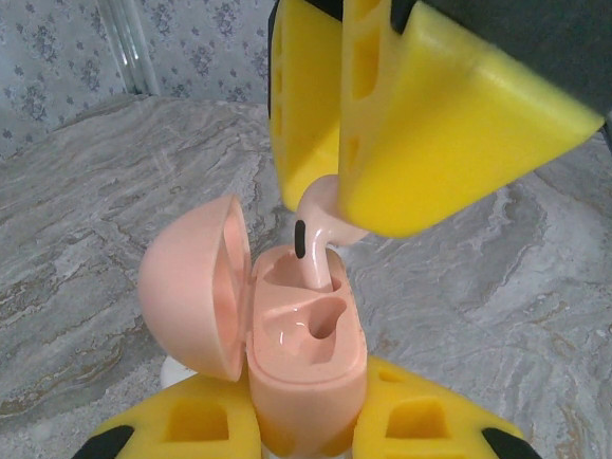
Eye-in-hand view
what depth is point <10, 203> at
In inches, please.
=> Approximately 17 in.
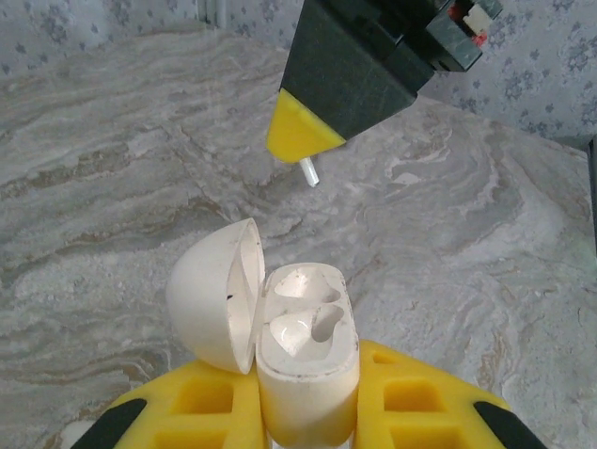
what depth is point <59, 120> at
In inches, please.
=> Approximately 16 in.
